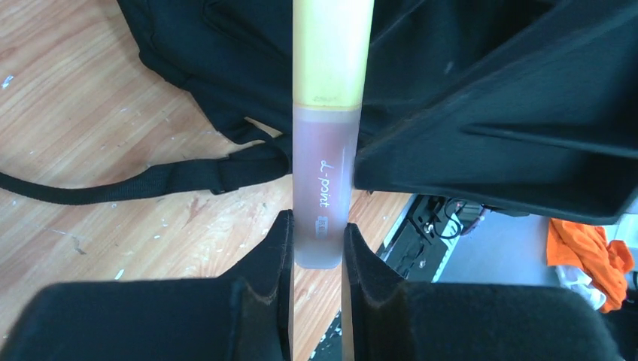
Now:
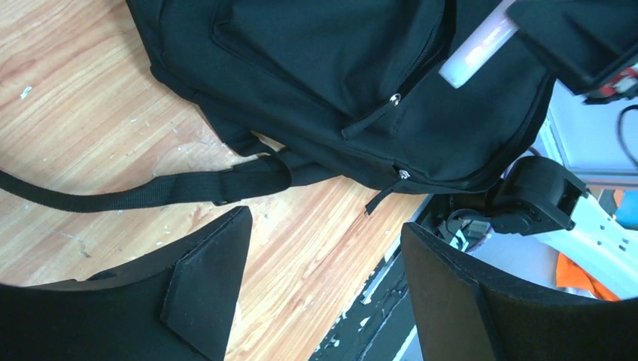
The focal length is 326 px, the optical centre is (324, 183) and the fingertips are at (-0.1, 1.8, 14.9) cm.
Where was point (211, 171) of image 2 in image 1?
[207, 159]
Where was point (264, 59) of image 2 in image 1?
[258, 40]
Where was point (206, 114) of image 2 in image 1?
[199, 102]
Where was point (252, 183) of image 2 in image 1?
[249, 171]
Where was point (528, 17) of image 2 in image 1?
out of view
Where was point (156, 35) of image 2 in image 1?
[144, 17]
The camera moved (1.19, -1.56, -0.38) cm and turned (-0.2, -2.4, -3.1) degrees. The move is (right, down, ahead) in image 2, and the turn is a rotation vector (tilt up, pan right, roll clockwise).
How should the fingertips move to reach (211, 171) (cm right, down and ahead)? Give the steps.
In image 1: (207, 159)
Lens distortion: small
With the camera's turn undone = (207, 159) rotated by (0.2, 2.4, 3.1) degrees = (224, 152)
Shift in y = 152 − 171 = -19 px
Pixels from centre = 152 − 183 = -31 px
Depth = (focal length × move down − pixels from centre × move ahead) ÷ shift = (326 × (-1.56) − (-31) × (-0.38)) ÷ (-19) = (-508.56 − 11.78) ÷ (-19) = -520.34 ÷ (-19) = 27.4 cm
Right of the camera = (x − centre x) × depth ÷ focal length = (211 − 324) × 27.4 ÷ 326 = -9.5 cm
Down from the camera = (y − centre y) × depth ÷ focal length = (171 − 183) × 27.4 ÷ 326 = -1.0 cm
Offset = (right, down, depth) − fingertips = (-9.5, -1.0, 27.4) − (-0.1, 1.8, 14.9) = (-9.4, -2.8, 12.5) cm
Between the fingers? no
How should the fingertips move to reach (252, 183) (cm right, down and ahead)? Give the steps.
In image 1: (249, 171)
Lens distortion: small
With the camera's turn undone = (249, 171) rotated by (0.2, 2.4, 3.1) degrees = (264, 166)
Shift in y = 166 − 183 = -17 px
Pixels from centre = 166 − 183 = -17 px
Depth = (focal length × move down − pixels from centre × move ahead) ÷ shift = (326 × (-1.56) − (-17) × (-0.38)) ÷ (-17) = (-508.56 − 6.46) ÷ (-17) = -515.02 ÷ (-17) = 30.3 cm
Right of the camera = (x − centre x) × depth ÷ focal length = (252 − 324) × 30.3 ÷ 326 = -6.7 cm
Down from the camera = (y − centre y) × depth ÷ focal length = (183 − 183) × 30.3 ÷ 326 = 0.0 cm
Offset = (right, down, depth) − fingertips = (-6.7, 0.0, 30.3) − (-0.1, 1.8, 14.9) = (-6.6, -1.8, 15.4) cm
Between the fingers? no
